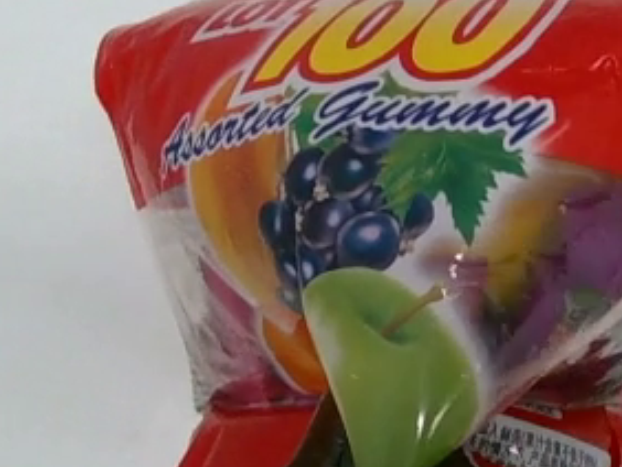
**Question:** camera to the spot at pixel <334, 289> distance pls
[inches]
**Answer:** 4.5in

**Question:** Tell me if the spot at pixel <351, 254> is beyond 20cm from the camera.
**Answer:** no

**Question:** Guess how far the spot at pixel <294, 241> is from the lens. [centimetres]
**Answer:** 12.3cm

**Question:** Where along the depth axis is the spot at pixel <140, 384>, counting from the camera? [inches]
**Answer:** 12.7in

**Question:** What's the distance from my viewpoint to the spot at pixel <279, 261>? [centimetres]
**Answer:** 12.5cm

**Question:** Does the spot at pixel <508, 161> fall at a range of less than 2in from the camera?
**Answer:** no

